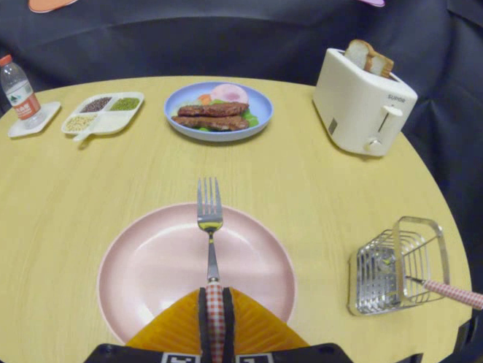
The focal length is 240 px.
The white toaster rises 17.0 centimeters from the tabletop.
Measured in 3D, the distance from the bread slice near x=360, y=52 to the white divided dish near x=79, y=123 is 56.2 centimeters.
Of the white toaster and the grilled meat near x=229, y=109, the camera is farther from the grilled meat.
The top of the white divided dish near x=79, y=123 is 1.9 centimeters above the tabletop.
